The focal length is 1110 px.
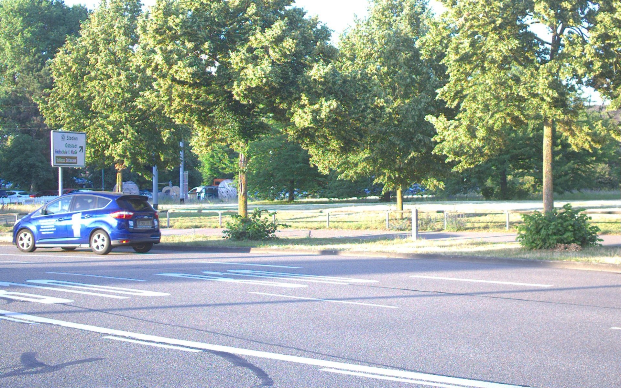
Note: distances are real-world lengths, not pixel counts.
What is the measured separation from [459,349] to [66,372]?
3.85m

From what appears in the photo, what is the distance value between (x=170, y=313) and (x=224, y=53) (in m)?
18.6

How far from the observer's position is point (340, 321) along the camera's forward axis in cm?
1316

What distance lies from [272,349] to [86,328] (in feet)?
8.80

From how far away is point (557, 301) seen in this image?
1606 cm

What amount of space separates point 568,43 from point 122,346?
18.3 metres

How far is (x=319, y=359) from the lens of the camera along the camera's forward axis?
1016cm

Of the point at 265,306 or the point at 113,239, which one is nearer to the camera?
the point at 265,306

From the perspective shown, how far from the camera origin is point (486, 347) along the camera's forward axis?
11151mm

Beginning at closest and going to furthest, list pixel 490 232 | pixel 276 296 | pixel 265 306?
pixel 265 306
pixel 276 296
pixel 490 232

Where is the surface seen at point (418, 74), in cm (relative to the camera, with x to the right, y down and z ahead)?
(371, -389, 3743)

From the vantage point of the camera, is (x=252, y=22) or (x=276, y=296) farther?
(x=252, y=22)

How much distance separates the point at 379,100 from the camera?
106 ft

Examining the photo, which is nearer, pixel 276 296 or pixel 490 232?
pixel 276 296

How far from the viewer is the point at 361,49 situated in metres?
38.3

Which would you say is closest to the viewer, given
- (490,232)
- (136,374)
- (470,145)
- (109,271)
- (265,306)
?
(136,374)

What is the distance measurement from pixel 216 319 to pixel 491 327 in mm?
3235

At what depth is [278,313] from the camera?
46.7 ft

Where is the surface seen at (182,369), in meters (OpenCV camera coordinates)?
(-1.09, 1.54, 9.61)

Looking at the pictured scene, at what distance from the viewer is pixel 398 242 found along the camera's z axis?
30989mm

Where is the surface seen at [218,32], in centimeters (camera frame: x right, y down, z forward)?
(-254, -442, 3128)

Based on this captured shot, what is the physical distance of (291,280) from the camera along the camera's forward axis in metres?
19.6

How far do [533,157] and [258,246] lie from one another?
39.1 metres
